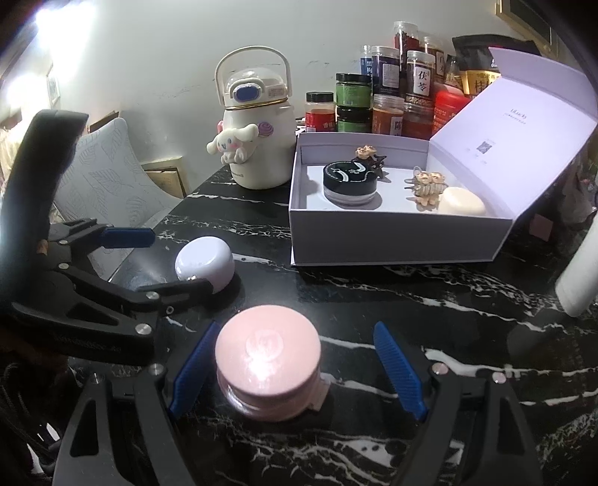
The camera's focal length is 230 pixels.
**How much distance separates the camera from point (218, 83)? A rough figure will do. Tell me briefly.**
22 cm from the camera.

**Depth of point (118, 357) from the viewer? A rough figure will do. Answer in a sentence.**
Point (118, 357) sits about 7 cm away.

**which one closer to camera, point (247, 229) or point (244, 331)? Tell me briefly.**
Point (244, 331), I think.

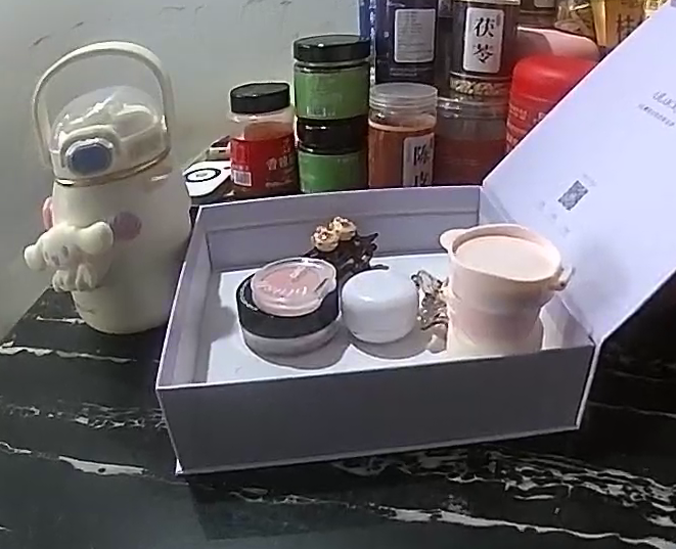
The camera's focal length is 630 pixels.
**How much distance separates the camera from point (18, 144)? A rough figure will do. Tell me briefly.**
83 cm from the camera.

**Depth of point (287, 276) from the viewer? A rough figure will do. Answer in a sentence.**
Point (287, 276) sits about 40 cm away.

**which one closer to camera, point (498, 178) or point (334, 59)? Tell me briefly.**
Point (498, 178), I think.

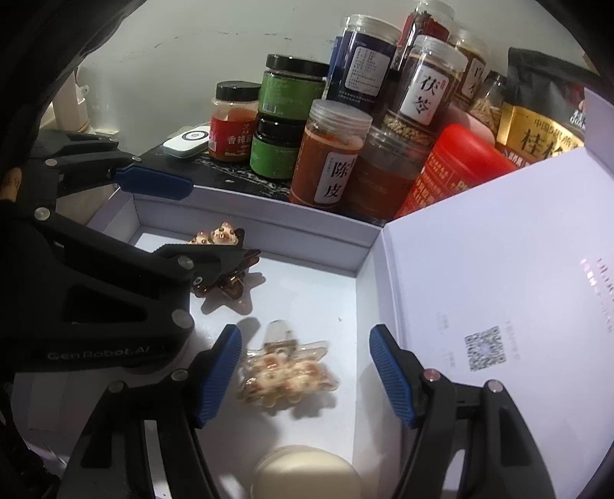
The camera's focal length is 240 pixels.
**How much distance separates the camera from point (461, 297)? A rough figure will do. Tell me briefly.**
11 cm from the camera.

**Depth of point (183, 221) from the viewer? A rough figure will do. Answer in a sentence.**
Point (183, 221) sits about 19 cm away.

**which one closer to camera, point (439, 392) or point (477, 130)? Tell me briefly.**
Point (439, 392), I think.

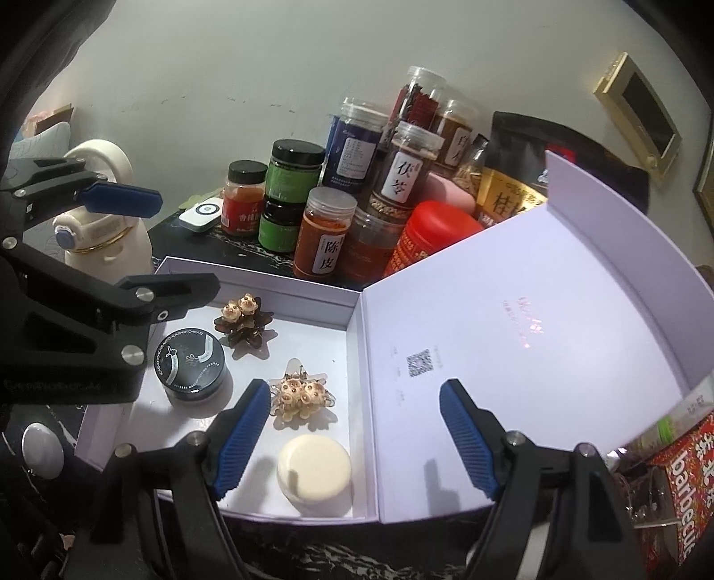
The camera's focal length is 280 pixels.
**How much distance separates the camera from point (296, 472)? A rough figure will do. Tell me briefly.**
16 cm from the camera.

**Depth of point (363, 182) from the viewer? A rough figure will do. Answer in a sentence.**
Point (363, 182) sits about 33 cm away.

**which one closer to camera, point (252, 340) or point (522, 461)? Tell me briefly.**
Point (522, 461), I think.

